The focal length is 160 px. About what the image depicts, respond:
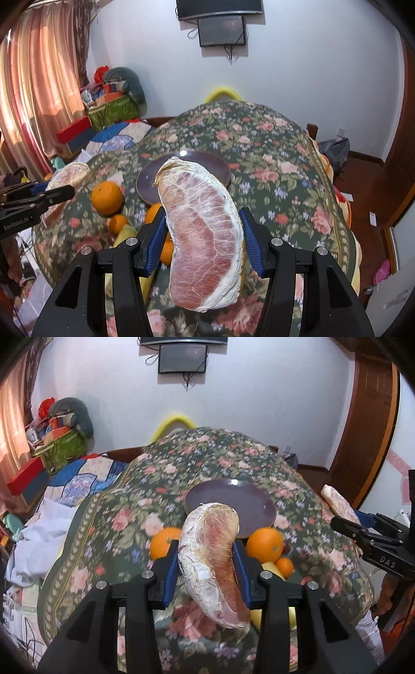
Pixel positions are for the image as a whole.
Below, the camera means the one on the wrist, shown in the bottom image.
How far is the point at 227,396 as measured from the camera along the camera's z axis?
1.216m

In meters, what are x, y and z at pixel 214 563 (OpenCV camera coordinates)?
(0.005, 0.040, 0.103)

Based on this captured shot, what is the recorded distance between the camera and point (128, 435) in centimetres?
131.8

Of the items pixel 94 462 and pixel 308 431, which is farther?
pixel 308 431

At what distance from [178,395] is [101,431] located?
32.99 inches

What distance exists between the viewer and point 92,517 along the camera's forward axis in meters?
0.299

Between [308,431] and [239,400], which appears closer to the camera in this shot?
[239,400]

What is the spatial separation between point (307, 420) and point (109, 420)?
6.988ft

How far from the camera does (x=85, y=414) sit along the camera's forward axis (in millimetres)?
968

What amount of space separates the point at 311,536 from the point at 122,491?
1.503ft

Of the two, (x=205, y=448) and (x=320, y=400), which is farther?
(x=320, y=400)

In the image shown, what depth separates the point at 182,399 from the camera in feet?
3.918

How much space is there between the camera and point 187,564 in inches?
3.67

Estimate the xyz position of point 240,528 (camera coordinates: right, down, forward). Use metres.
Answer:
(0.060, 0.046, 0.291)

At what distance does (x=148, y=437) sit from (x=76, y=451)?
748 millimetres

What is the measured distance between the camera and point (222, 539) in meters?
0.118

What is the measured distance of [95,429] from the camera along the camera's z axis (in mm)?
1177
